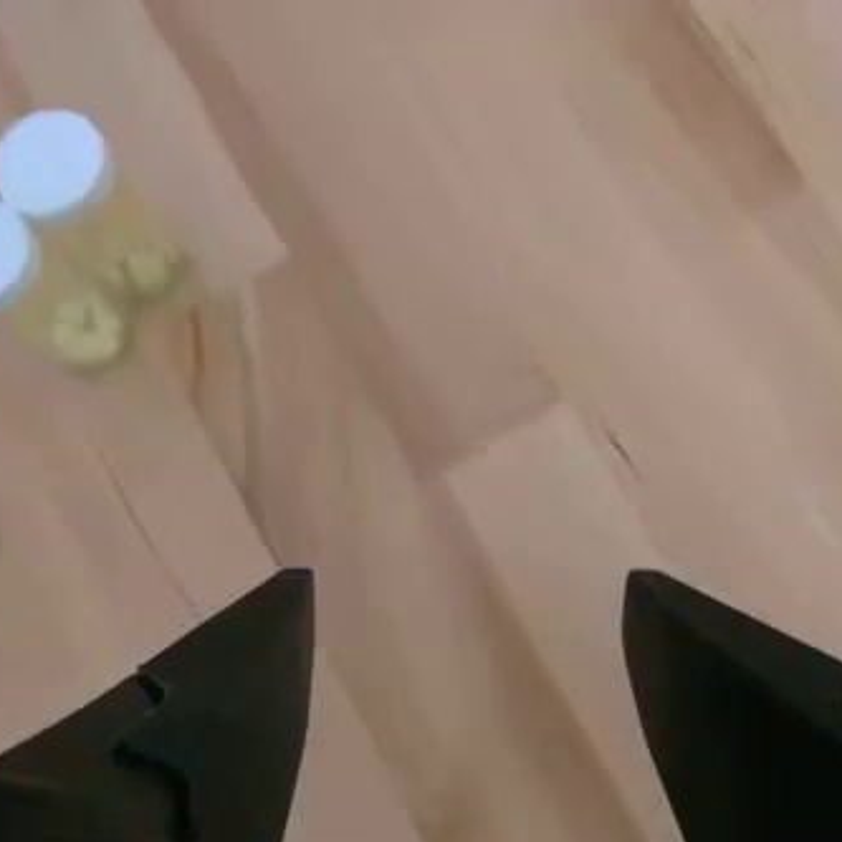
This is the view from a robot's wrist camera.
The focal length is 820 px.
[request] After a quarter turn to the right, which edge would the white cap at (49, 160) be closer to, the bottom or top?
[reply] top
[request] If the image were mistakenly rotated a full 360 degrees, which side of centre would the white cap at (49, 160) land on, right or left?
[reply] left
